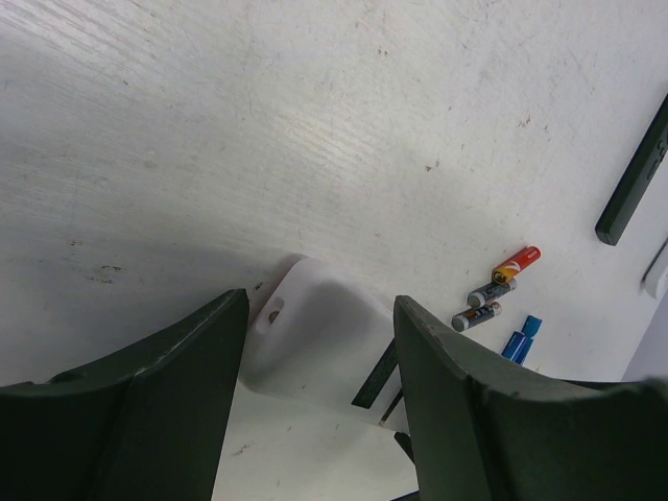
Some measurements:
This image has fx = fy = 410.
the point at column 306, row 304/the point at column 141, row 236 closer to camera - The point at column 141, row 236
depth separation the point at column 194, row 50 to the point at column 343, row 77 - 3 centimetres
greater camera distance (the point at column 279, row 157, the point at column 206, row 102) - The point at column 279, row 157
point-to-point distance the point at column 206, row 102–the point at column 306, row 304 - 8 centimetres
the point at column 41, row 283 depth estimate - 11 centimetres
point-to-point distance the point at column 279, row 157–the point at column 141, row 236 - 5 centimetres
